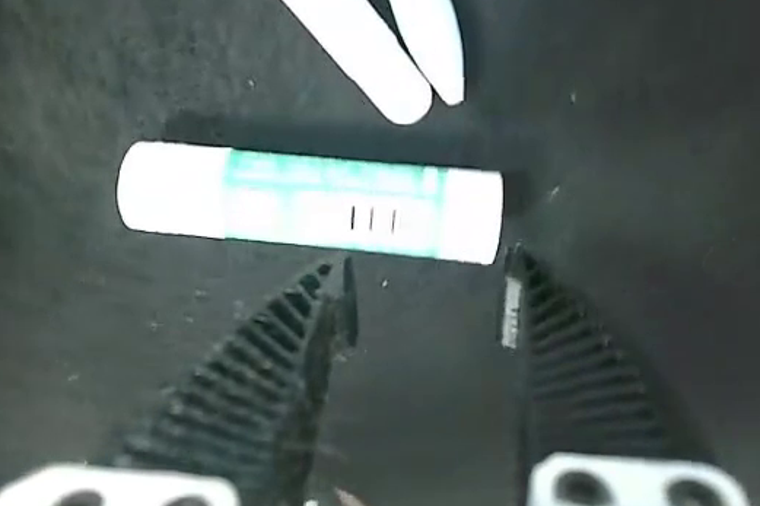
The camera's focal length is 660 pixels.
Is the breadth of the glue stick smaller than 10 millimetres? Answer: nope
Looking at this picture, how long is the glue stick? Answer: 86 millimetres
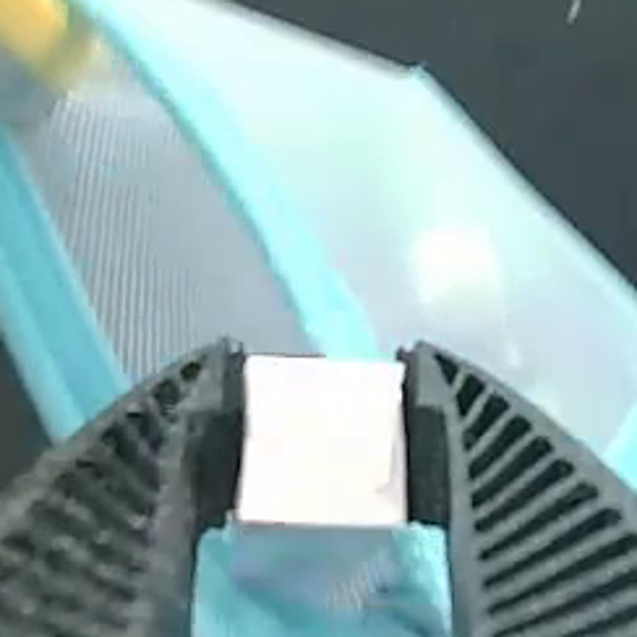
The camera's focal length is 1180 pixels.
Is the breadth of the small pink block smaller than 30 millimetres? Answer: yep
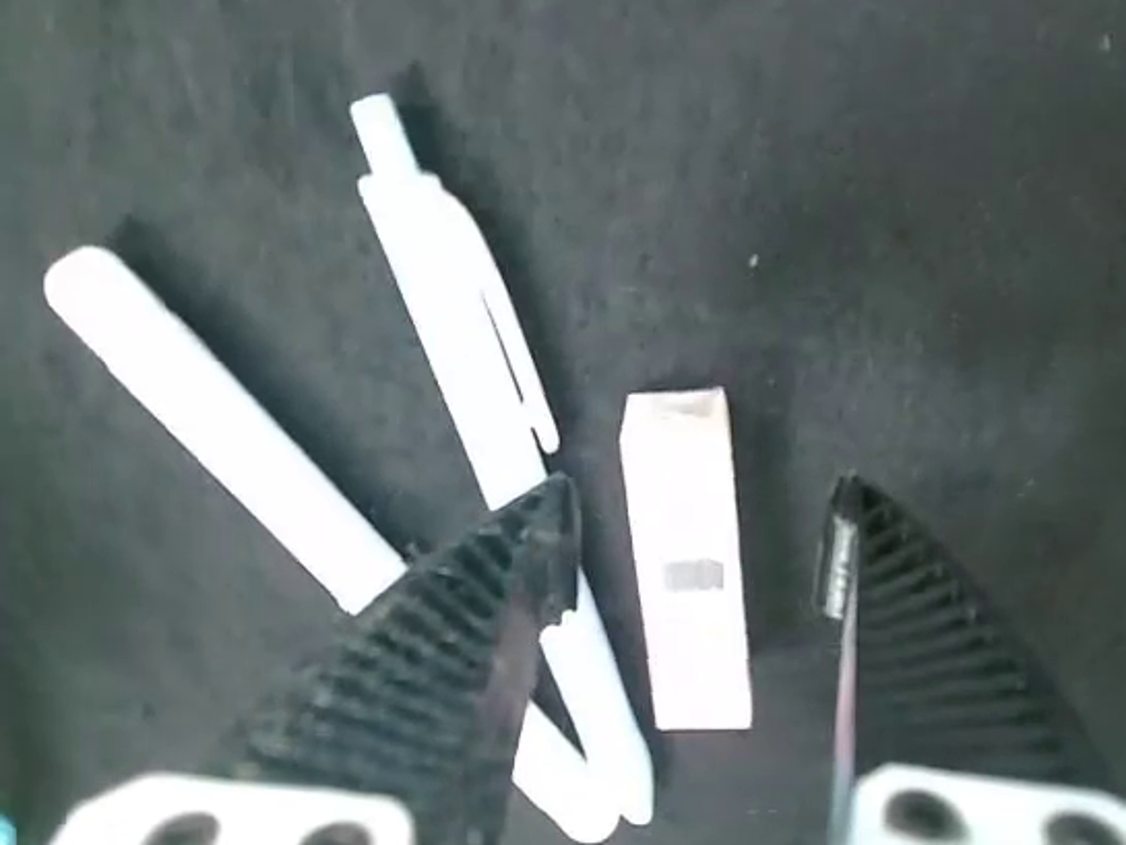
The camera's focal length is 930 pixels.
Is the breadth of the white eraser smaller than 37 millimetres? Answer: yep
